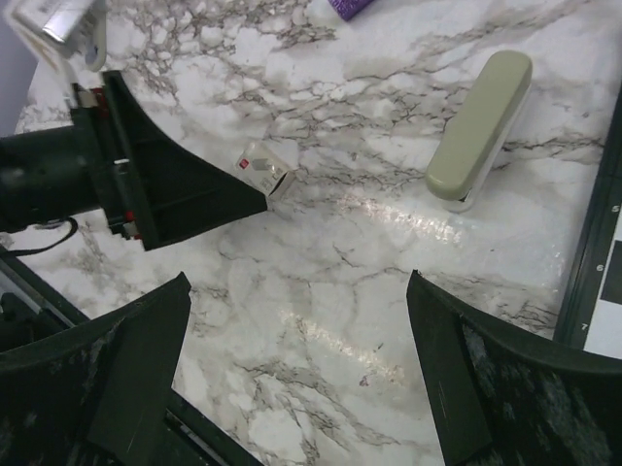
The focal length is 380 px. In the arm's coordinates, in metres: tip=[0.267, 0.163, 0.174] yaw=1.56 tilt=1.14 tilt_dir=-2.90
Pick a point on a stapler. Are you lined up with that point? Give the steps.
Stapler: pixel (476, 133)
Where the gripper would land, going straight down: (406, 298)
Error right in the picture ≈ 0.064 m
Error up in the picture ≈ 0.098 m
Picture right, in the arm's axes = (cos(yaw), sin(yaw)) = (cos(1.56), sin(1.56)) = (0.011, 1.000)
Picture up, in the arm's axes = (-sin(yaw), cos(yaw)) = (-1.000, 0.011)
Move = error right × picture right + error up × picture up = 0.064 × (0.011, 1.000) + 0.098 × (-1.000, 0.011) = (-0.097, 0.065) m
New position = tip + move = (0.267, 0.163) + (-0.097, 0.065) = (0.170, 0.228) m
Distance to move = √((-0.097)² + 0.065²) = 0.117 m
Lined up (within 0.02 m)? 0.117 ≥ 0.02, so no
